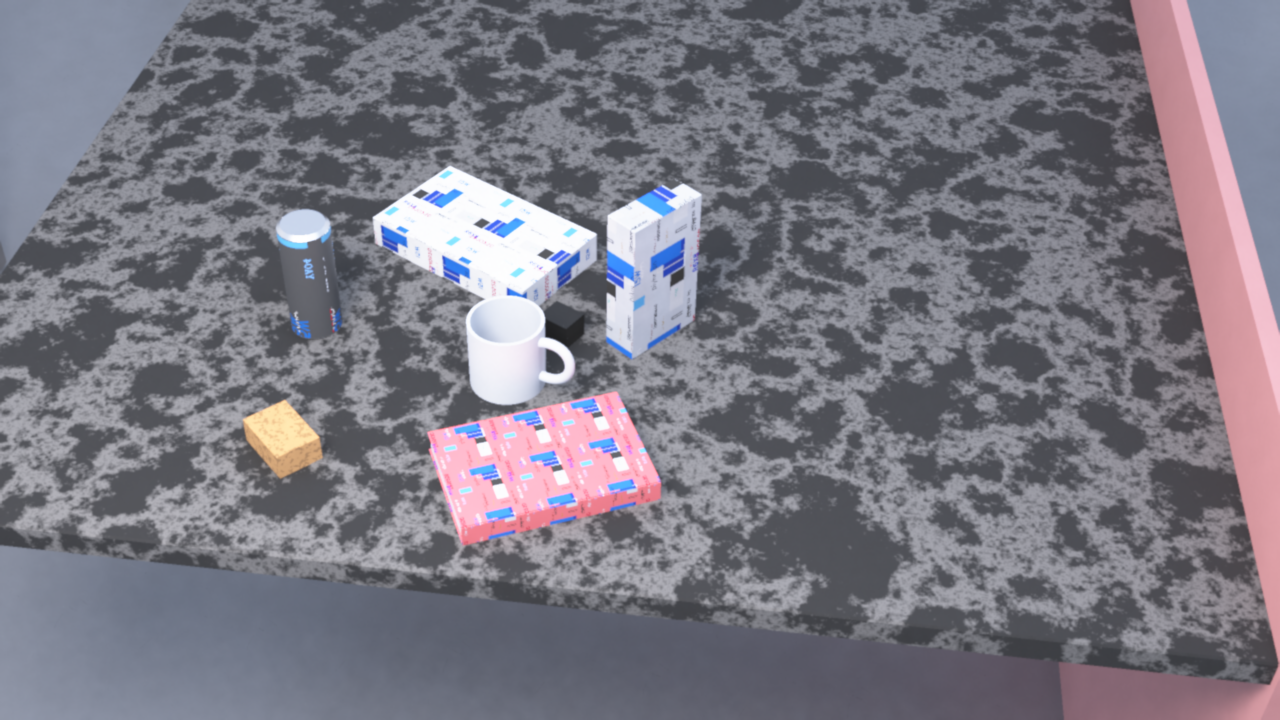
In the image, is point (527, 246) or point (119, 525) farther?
point (527, 246)

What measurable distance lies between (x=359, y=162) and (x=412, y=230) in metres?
0.21

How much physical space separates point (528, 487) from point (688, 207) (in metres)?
0.33

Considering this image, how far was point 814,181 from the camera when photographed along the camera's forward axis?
1.90m

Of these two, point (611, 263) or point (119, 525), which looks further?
point (611, 263)

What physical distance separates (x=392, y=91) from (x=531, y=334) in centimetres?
55.9

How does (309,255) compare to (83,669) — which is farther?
(83,669)

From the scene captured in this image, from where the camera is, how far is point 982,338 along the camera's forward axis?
1690mm

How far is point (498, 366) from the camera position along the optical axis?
61.57 inches

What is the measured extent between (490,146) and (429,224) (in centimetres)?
22.2

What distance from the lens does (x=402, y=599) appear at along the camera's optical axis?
2.37 m

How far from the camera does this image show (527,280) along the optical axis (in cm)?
168.8

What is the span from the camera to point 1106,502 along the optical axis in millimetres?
1512

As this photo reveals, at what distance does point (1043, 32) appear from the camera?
2185 millimetres

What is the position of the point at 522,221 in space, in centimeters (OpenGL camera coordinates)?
(-13.0, 15.3, -176.7)

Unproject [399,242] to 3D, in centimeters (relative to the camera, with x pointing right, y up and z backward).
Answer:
(-26.5, 13.0, -176.2)

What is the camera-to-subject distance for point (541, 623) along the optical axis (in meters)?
2.34
